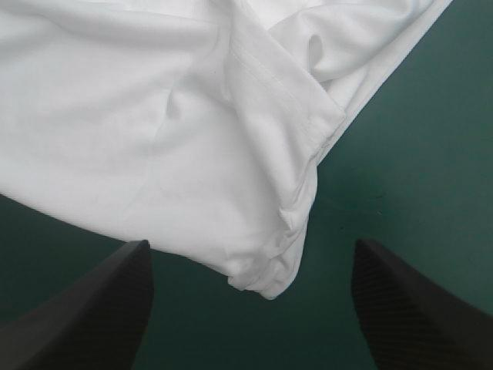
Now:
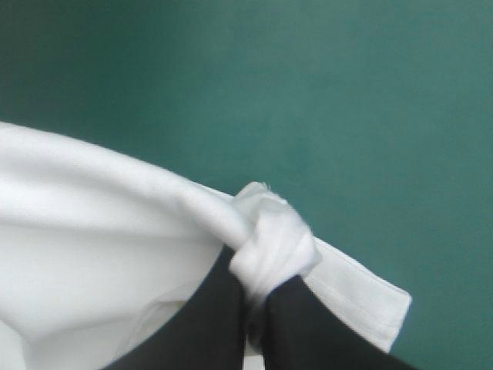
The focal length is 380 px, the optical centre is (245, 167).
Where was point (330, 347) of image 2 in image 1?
on the gripper
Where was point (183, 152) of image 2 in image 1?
out of view
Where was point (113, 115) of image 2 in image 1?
out of view
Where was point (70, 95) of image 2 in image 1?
out of view
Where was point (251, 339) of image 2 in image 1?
on the gripper
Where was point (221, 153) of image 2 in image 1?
out of view
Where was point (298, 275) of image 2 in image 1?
on the gripper
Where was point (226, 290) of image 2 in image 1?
on the gripper
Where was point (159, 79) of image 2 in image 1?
out of view
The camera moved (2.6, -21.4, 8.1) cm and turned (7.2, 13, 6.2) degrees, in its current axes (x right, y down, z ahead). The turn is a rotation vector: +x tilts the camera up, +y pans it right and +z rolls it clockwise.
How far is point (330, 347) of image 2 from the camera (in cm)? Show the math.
In image 1: it moves with the camera, so can't triangulate
Depth ~ 6.5 cm
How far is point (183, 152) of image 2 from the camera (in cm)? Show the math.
In image 1: out of view, so can't triangulate
Depth ~ 20.1 cm
